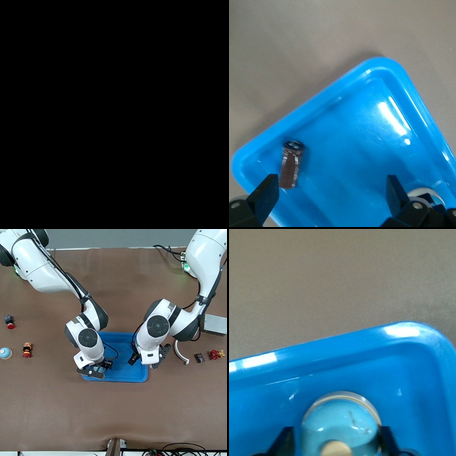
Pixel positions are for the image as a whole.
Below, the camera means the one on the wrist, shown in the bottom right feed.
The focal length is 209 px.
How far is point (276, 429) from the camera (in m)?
0.178
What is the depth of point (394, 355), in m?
0.160
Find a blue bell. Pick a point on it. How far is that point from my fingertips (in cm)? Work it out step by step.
Where the fingertips would meet: pixel (336, 434), depth: about 16.4 cm
Blue bell: pixel (341, 435), depth: about 13.5 cm
Forward = object depth - fingertip depth = 13.5 - 16.4 = -2.9 cm
Right of the fingertips: about 0.5 cm
Down from the fingertips: about -1.0 cm
Total distance = sqrt(forward^2 + right^2 + down^2) = sqrt((-2.9)^2 + 0.5^2 + (-1.0)^2) = 3.1 cm
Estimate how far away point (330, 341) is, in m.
0.139
